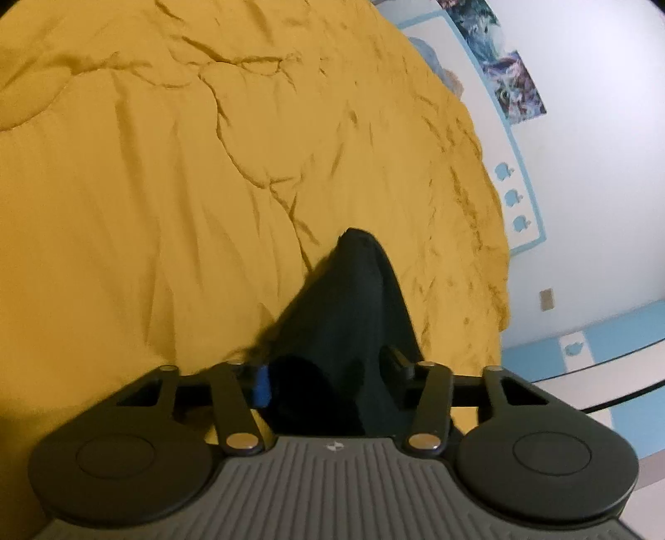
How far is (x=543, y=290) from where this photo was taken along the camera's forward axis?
1.876 m

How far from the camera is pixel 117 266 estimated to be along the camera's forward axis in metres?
0.104

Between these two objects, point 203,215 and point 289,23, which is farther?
point 289,23

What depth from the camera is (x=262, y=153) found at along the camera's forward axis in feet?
0.663

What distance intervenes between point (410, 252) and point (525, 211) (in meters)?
1.702

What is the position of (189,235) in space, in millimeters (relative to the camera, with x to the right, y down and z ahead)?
(-70, -19, 137)

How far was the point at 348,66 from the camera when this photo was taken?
18.32 inches

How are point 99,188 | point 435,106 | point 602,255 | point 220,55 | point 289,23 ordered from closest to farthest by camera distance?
point 99,188
point 220,55
point 289,23
point 435,106
point 602,255

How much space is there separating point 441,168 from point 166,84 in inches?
40.68

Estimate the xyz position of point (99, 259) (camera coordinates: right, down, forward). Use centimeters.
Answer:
(-9.4, -0.7, 9.8)

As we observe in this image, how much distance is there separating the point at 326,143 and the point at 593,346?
93.29 inches

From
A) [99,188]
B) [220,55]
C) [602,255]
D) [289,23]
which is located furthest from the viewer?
[602,255]

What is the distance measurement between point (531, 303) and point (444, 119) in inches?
60.06

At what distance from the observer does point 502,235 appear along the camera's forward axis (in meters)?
1.394

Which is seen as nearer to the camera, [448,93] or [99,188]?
[99,188]

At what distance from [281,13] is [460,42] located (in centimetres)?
173.8

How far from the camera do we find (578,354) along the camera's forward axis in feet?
5.447

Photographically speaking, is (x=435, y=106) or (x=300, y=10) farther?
(x=435, y=106)

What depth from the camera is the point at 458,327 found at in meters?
0.531

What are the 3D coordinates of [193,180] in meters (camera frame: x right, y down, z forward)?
(-0.074, -0.049, 0.144)

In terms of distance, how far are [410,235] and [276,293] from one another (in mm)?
307

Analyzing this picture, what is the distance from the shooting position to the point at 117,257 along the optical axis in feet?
0.345

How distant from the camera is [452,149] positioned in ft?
3.927
